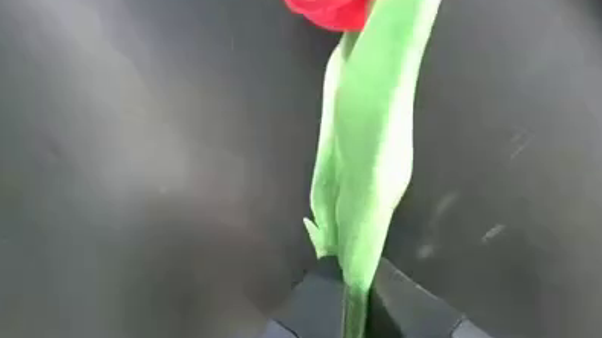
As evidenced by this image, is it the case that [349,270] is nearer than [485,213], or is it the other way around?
[349,270]

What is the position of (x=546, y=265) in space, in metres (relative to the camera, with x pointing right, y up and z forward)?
(0.065, -0.026, 0.128)

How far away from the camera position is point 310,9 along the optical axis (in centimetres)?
10.1

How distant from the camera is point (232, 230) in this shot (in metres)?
0.133

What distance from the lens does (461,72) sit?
133mm

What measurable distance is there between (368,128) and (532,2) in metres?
0.074

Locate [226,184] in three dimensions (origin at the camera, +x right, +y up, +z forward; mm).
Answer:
(-20, -4, 135)

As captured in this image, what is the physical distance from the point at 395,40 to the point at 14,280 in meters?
0.120

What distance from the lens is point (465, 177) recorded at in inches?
5.15

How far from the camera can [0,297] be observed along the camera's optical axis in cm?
13.7

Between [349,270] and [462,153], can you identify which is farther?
[462,153]

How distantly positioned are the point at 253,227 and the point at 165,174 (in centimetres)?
2.8

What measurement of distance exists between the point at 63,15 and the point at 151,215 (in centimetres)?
6.1

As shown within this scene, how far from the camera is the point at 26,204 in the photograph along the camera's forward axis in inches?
5.43

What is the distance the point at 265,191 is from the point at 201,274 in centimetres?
2.9

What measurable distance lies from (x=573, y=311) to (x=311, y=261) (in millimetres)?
71

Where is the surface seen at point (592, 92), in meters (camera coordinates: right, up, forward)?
(0.078, 0.020, 0.130)

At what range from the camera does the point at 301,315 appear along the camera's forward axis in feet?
0.245

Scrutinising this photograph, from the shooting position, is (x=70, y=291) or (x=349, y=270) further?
(x=70, y=291)

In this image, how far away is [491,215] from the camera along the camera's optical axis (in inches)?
5.10

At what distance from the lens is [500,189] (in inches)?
5.12
